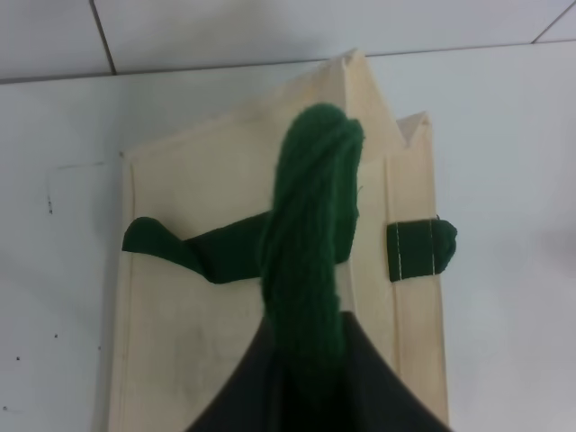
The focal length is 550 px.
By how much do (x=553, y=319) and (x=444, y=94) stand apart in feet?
0.74

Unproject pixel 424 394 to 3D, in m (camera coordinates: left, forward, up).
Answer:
(-0.110, 0.442, -0.146)

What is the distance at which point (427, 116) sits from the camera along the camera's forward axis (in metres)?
0.51

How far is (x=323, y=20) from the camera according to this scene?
463 millimetres

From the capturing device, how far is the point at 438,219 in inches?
18.98

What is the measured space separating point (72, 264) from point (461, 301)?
33.4 centimetres

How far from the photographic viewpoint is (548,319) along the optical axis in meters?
0.49

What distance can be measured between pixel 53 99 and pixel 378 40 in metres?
0.30

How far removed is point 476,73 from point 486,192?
118 millimetres

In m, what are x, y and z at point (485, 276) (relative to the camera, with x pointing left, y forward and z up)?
(-0.176, 0.489, -0.057)

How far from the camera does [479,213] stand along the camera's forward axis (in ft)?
1.65

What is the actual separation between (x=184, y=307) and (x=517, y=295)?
290 mm

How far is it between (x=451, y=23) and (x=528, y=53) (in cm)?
10.3

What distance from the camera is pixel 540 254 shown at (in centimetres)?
49.9

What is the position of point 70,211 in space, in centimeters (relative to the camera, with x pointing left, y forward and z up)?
(18.4, 46.9, 0.1)

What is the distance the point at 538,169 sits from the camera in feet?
1.70

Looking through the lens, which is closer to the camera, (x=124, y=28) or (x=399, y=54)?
(x=124, y=28)

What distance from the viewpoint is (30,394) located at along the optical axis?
43.6 cm

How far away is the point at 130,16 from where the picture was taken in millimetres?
426

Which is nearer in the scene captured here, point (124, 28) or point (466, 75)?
point (124, 28)
